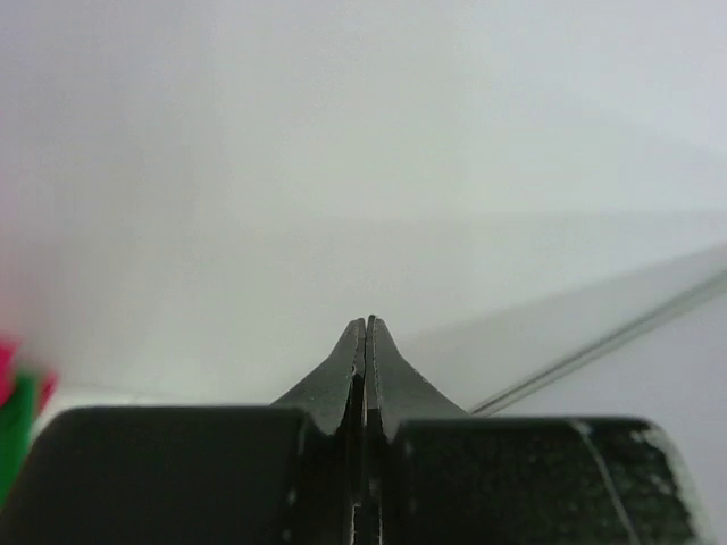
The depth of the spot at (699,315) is 32 in.
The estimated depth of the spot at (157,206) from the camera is 16 in.
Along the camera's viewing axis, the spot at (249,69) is 13 in out.
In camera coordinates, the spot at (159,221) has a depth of 16 in.
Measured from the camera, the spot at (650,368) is 33 in away.
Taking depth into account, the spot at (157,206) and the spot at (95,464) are 16 in apart.
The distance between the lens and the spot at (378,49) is 13 in.
